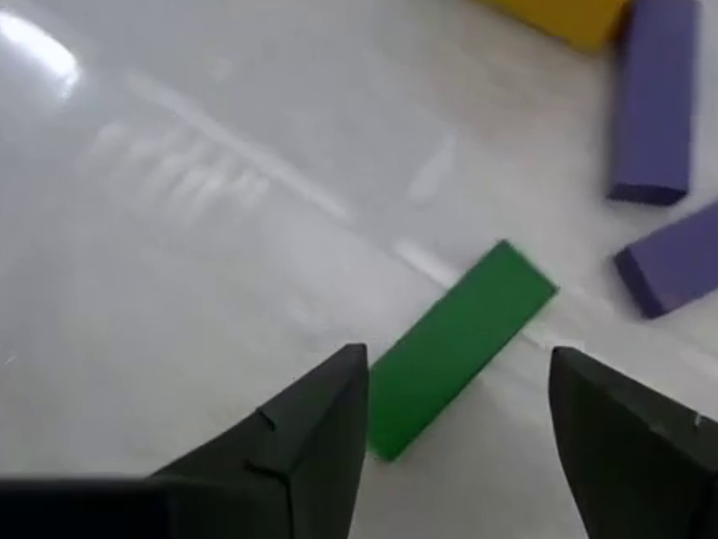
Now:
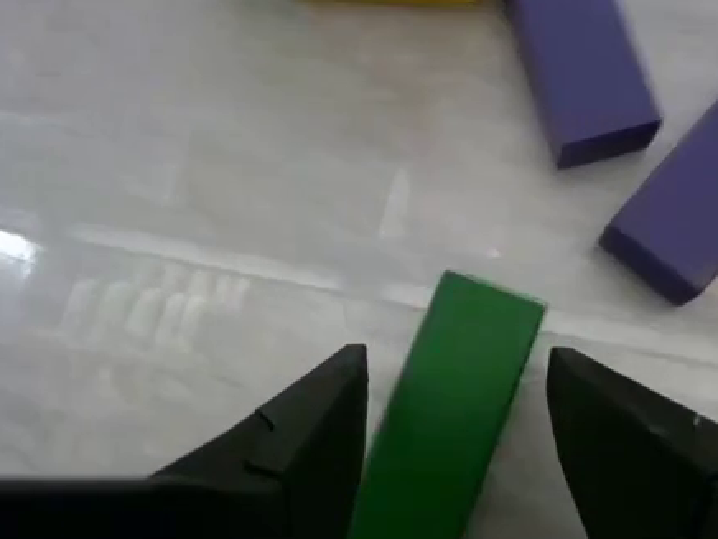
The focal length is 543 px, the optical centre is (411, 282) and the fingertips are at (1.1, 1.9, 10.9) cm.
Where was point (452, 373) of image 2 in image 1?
[458, 323]
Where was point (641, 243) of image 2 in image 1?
[640, 266]
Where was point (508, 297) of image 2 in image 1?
[533, 273]
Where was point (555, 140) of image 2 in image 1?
[613, 177]
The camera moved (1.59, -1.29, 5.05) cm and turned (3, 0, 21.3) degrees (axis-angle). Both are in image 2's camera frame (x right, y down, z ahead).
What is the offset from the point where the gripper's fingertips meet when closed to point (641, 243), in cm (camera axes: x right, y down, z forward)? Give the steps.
Same point in image 1: (640, 266)
Lens distortion: small
Corrected for the turn = (640, 266) rotated by (-3, 0, -21.3) degrees = (623, 212)
Disparity in y = 212 − 243 = -31 px
Pixels from centre = 212 − 282 = -70 px
Depth = (focal length × move down − pixels from centre × move ahead) / disparity = (543 × (-1.29) − (-70) × 5.05) / (-31) = (-700.47 − (-353.5)) / (-31) = -346.97 / (-31) = 11.2 cm
Right of the camera = (x − centre x) × depth / focal length = (641 − 411) × 11.2 / 543 = 4.7 cm
Down from the camera = (y − centre y) × depth / focal length = (243 − 282) × 11.2 / 543 = -0.8 cm
From the fingertips = (right, down, depth) − fingertips = (4.7, -0.8, 11.2) − (1.1, 1.9, 10.9) = (3.6, -2.7, 0.3) cm
Would closing now pinch that exact spot? no
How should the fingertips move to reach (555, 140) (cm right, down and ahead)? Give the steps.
Same point in image 1: (613, 177)
Lens distortion: small
Corrected for the turn = (613, 177) rotated by (-3, 0, -21.3) degrees = (564, 140)
Disparity in x = 564 − 555 = 9 px, too small to triangulate
Estimated depth ≈ 13.2 cm
Right of the camera = (x − centre x) × depth / focal length = (555 − 411) × 13.2 / 543 = 3.5 cm
Down from the camera = (y − centre y) × depth / focal length = (140 − 282) × 13.2 / 543 = -3.5 cm
From the fingertips = (right, down, depth) − fingertips = (3.5, -3.5, 13.2) − (1.1, 1.9, 10.9) = (2.4, -5.4, 2.3) cm
Would closing now pinch that exact spot? no
